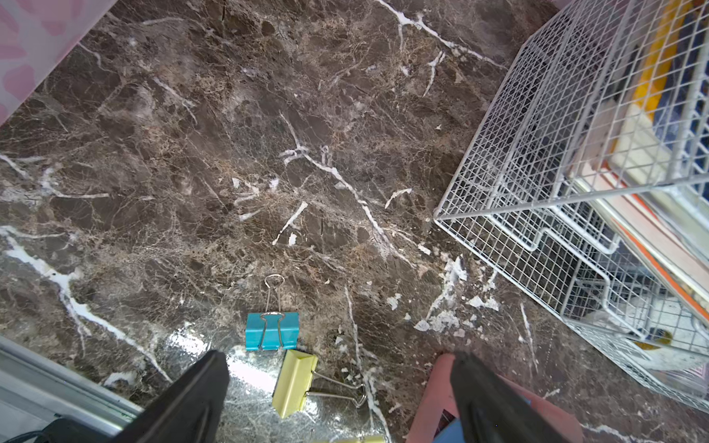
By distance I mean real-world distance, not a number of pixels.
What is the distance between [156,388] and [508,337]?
0.392 meters

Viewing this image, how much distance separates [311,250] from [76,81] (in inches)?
10.94

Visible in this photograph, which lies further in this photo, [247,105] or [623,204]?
[247,105]

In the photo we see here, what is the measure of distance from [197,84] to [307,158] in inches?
5.35

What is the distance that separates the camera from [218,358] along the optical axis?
8.5 centimetres

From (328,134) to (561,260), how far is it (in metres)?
0.350

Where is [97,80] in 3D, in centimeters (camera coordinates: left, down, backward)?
(25.5, -13.1, -24.4)

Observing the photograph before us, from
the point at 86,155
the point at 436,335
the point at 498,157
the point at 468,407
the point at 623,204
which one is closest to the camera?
the point at 468,407

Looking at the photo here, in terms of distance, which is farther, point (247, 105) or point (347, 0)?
point (347, 0)

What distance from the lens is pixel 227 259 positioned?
264 millimetres

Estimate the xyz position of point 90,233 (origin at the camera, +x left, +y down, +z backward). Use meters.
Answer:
(0.247, 0.010, -0.233)

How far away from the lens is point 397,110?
1.091 feet

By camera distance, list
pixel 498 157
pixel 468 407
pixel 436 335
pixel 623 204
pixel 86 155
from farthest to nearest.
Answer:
pixel 498 157 > pixel 436 335 > pixel 86 155 > pixel 623 204 > pixel 468 407

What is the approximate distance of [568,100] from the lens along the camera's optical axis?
0.764 feet

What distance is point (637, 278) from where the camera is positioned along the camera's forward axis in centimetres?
30.6

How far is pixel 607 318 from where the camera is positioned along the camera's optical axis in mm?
325

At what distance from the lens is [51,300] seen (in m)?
0.221

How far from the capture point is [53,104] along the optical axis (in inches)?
9.15

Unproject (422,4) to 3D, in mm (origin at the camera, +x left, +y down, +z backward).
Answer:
(-92, -275, -357)

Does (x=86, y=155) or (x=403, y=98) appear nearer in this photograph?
(x=86, y=155)

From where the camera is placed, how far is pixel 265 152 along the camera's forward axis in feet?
0.928

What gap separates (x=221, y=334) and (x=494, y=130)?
0.404m

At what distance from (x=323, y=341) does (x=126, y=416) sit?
0.187 metres
